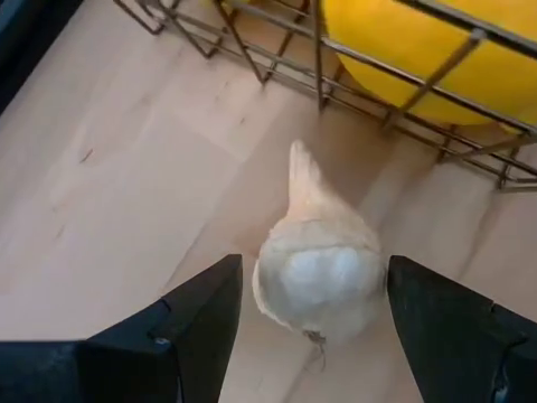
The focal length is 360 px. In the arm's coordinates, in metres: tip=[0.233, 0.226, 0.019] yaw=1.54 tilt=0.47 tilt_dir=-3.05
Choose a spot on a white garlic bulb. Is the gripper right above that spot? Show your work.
White garlic bulb: pixel (316, 269)
Spot straight below the gripper: (319, 268)
Gap right in the picture ≈ -0.001 m
Gap up in the picture ≈ 0.000 m
Picture right, in the arm's axes = (cos(yaw), sin(yaw)) = (cos(1.54), sin(1.54)) = (0.031, 1.000)
Picture up, in the arm's axes = (-sin(yaw), cos(yaw)) = (-1.000, 0.031)
Move = gap right × picture right + gap up × picture up = -0.001 × (0.031, 1.000) + 0.000 × (-1.000, 0.031) = (0.000, -0.001) m
New position = tip + move = (0.233, 0.226) + (0.000, -0.001) = (0.233, 0.225) m
Length of the move = √(0.000² + (-0.001)²) = 0.001 m
Lined up (within 0.02 m)? 0.001 < 0.02, so yes
